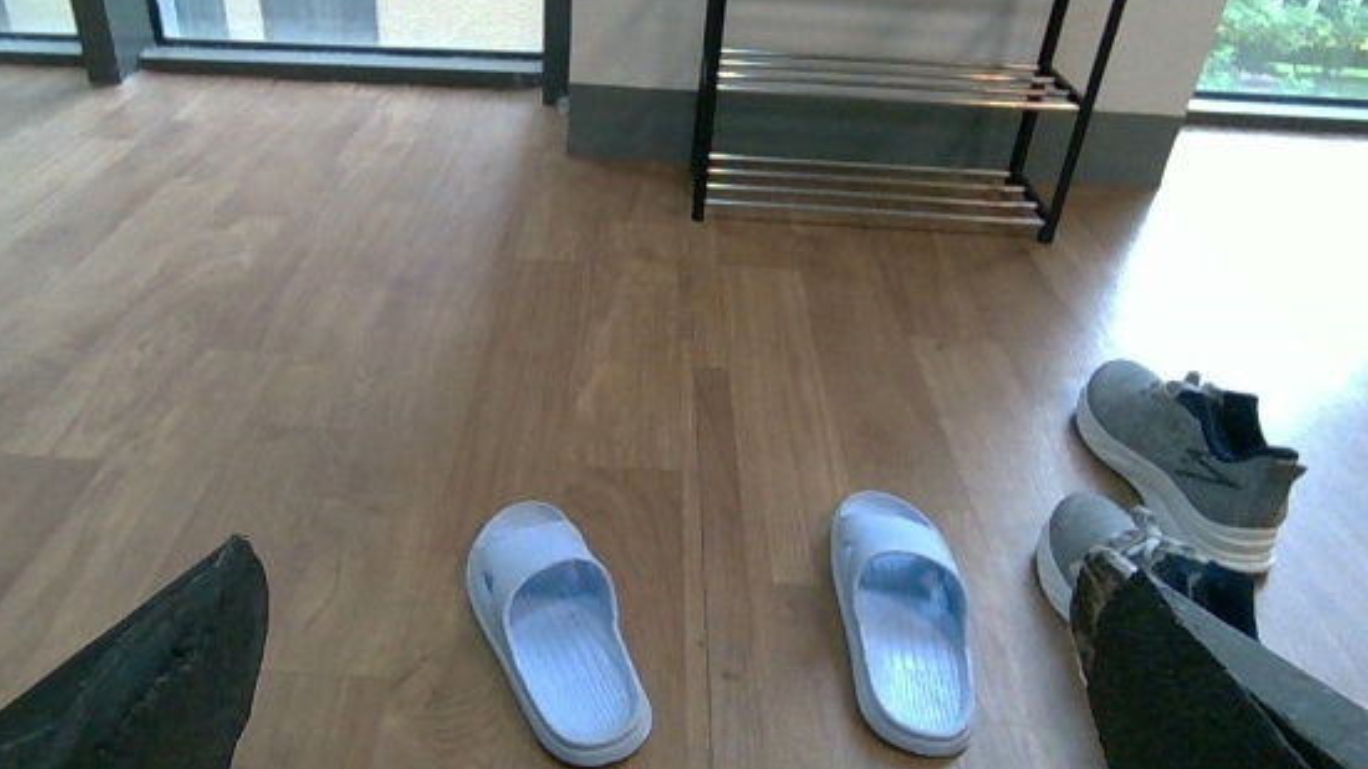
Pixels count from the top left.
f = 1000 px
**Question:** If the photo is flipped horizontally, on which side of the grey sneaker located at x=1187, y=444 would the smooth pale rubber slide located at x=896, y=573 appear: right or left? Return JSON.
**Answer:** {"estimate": "right"}

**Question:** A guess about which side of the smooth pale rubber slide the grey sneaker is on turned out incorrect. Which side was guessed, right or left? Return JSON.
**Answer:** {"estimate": "left"}

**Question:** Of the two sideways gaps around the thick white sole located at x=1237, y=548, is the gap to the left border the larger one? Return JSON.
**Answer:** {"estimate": "yes"}

